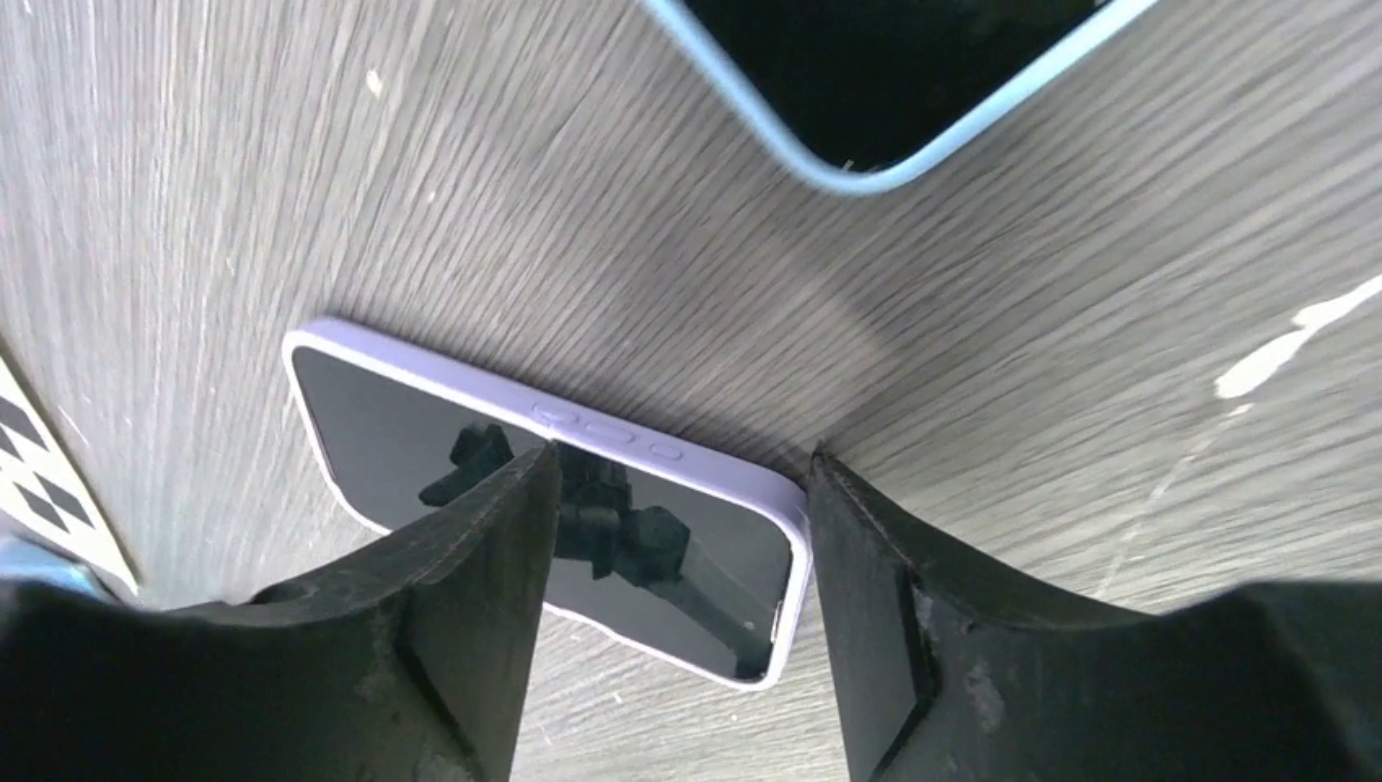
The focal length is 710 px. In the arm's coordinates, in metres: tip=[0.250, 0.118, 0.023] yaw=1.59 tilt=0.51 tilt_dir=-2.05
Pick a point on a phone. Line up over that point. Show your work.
Phone: at (683, 546)
Spot straight below the gripper: (697, 450)
Offset right in the image: about -0.001 m
Offset up in the image: about -0.027 m
Image right, in the arm's axes = (cos(yaw), sin(yaw)) = (cos(1.59), sin(1.59)) = (-0.019, 1.000)
Image up, in the arm's axes = (-sin(yaw), cos(yaw)) = (-1.000, -0.019)
Move = offset right * image right + offset up * image up = -0.001 * (-0.019, 1.000) + (-0.027) * (-1.000, -0.019) = (0.027, 0.000) m
New position = tip + move = (0.250, 0.118) + (0.027, 0.000) = (0.277, 0.118) m
Distance to move = sqrt(0.027^2 + 0.000^2) = 0.027 m
Lined up to begin with (within 0.02 m)? 0.027 >= 0.02, so no
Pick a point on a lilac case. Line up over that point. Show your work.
Lilac case: at (722, 476)
Spot straight below the gripper: (697, 450)
Offset right in the image: about 0.007 m
Offset up in the image: about -0.004 m
Image right, in the arm's axes = (cos(yaw), sin(yaw)) = (cos(1.59), sin(1.59)) = (-0.019, 1.000)
Image up, in the arm's axes = (-sin(yaw), cos(yaw)) = (-1.000, -0.019)
Move = offset right * image right + offset up * image up = 0.007 * (-0.019, 1.000) + (-0.004) * (-1.000, -0.019) = (0.004, 0.007) m
New position = tip + move = (0.250, 0.118) + (0.004, 0.007) = (0.254, 0.125) m
Distance to move = sqrt(0.004^2 + 0.007^2) = 0.008 m
Lined up to begin with (within 0.02 m)? 0.008 < 0.02, so yes
